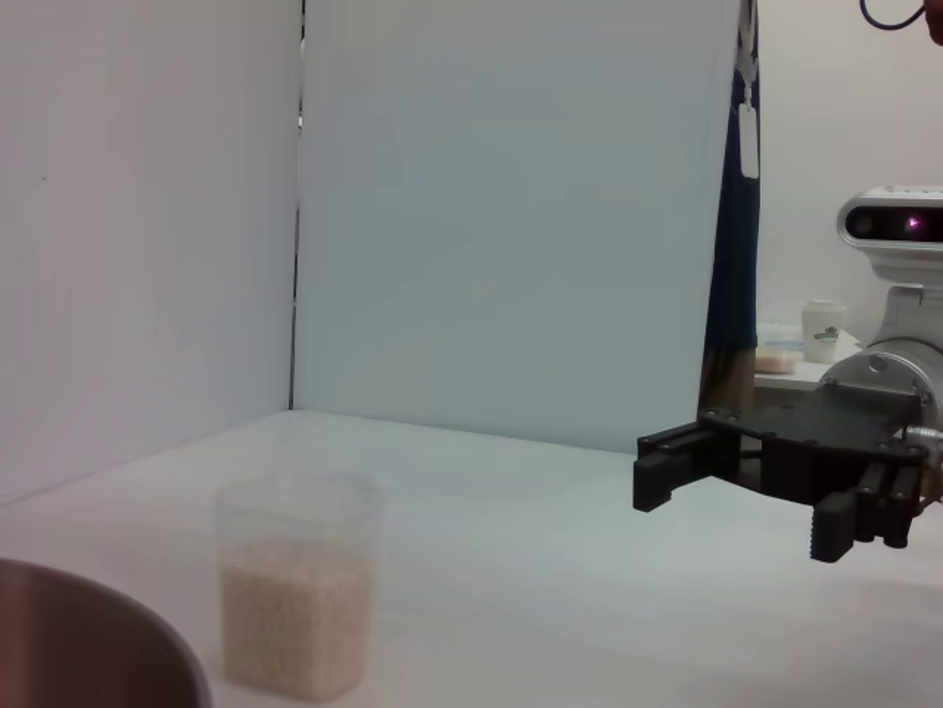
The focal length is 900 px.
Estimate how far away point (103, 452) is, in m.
0.66
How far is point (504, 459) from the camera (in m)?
0.76
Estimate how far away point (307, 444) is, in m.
0.77
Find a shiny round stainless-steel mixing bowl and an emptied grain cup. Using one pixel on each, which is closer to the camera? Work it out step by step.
Shiny round stainless-steel mixing bowl: pixel (80, 645), depth ~ 30.5 cm
Emptied grain cup: pixel (299, 634), depth ~ 35.6 cm
Depths: 30.5 < 35.6
Closer: shiny round stainless-steel mixing bowl
